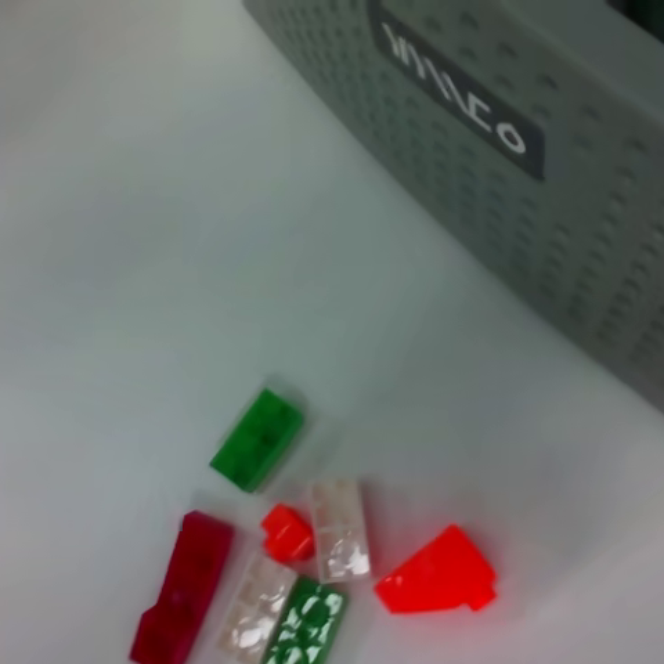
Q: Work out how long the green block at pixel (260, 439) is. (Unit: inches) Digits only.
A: 1.2
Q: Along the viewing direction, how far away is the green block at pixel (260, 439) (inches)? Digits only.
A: 11.0
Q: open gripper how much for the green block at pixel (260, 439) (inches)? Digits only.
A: 0.7
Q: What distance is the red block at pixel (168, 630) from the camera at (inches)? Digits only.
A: 10.6
